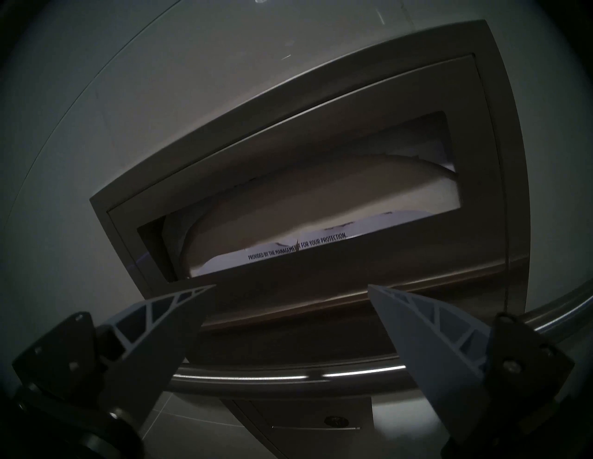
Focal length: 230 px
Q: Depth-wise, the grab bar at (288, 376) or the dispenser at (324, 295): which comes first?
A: the grab bar
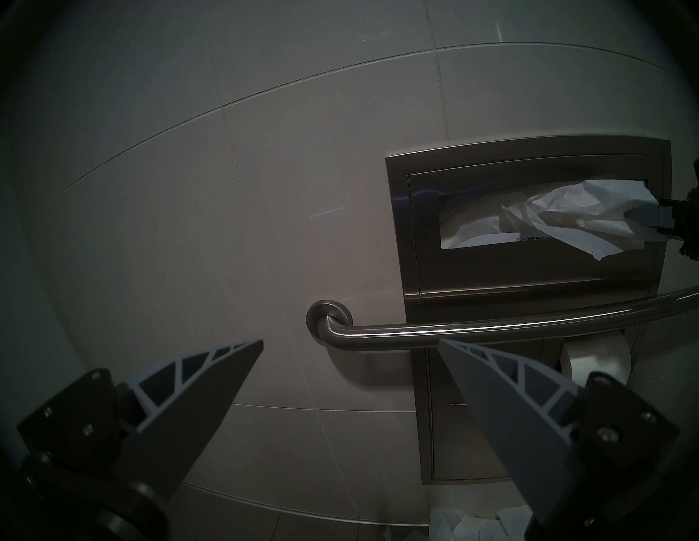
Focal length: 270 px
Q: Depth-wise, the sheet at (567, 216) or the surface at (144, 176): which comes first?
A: the sheet at (567, 216)
